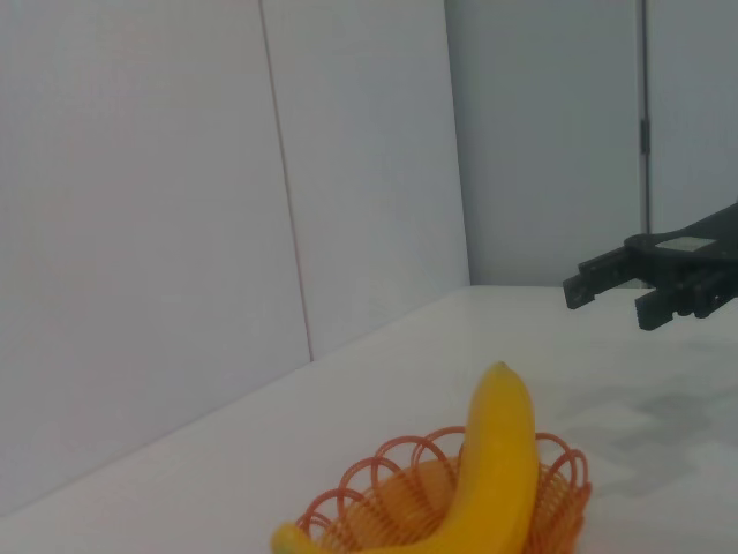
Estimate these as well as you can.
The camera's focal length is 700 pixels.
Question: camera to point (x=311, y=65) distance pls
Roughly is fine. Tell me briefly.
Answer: Estimated at 72cm.

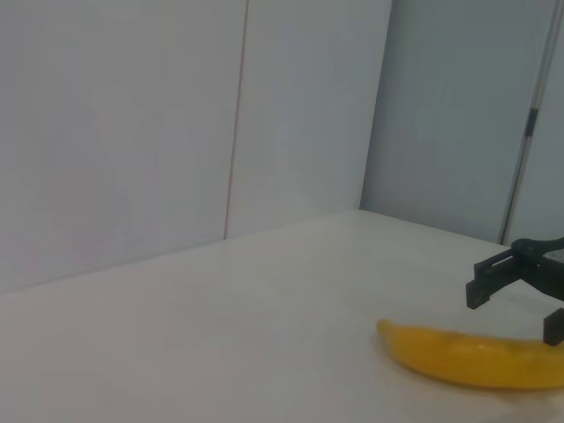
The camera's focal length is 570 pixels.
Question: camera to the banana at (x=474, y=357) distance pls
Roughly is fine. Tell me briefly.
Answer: Estimated at 44cm.

